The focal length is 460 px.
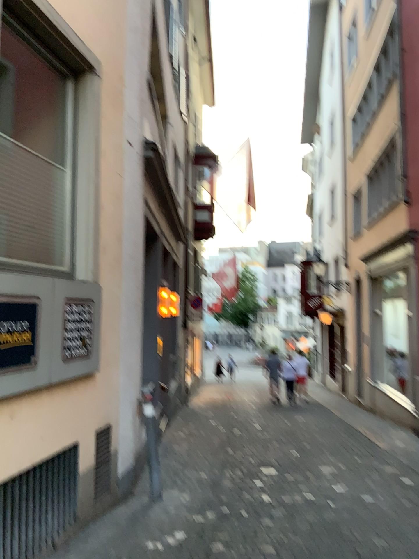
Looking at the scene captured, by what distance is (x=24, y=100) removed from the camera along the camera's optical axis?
3.87 m

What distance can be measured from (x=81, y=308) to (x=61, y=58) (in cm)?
195

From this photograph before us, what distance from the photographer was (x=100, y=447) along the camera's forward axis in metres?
3.84

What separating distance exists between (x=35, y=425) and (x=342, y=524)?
8.63ft

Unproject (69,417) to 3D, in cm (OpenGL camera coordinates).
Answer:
(-99, -103, -333)

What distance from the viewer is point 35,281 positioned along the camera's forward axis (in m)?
2.95

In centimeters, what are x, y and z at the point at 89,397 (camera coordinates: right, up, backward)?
(-93, -96, -361)

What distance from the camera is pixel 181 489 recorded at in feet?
15.0

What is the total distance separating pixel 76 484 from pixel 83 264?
1.65m

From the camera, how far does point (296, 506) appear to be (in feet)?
13.8

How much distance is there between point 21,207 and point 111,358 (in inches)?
61.0

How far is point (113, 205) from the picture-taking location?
417cm

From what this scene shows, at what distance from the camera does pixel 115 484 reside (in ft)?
13.4

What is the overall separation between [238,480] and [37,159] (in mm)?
3643

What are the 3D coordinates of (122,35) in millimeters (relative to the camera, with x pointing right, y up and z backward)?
(-801, 2208, -4305)

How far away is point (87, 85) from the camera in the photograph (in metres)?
3.83

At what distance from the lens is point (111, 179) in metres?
4.13
